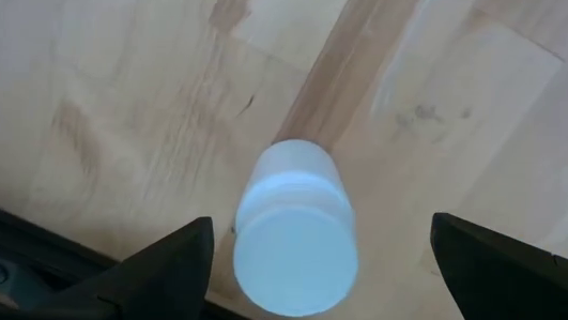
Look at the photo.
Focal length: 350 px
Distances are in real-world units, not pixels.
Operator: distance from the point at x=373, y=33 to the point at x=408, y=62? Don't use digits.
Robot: twenty-one millimetres
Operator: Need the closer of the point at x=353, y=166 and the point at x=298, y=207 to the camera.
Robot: the point at x=298, y=207
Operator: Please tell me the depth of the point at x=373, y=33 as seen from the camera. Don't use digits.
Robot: one hundred fifty-three millimetres
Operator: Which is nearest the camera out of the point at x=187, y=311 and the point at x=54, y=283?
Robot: the point at x=187, y=311
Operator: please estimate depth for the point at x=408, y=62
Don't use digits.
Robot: one hundred fifty-seven millimetres
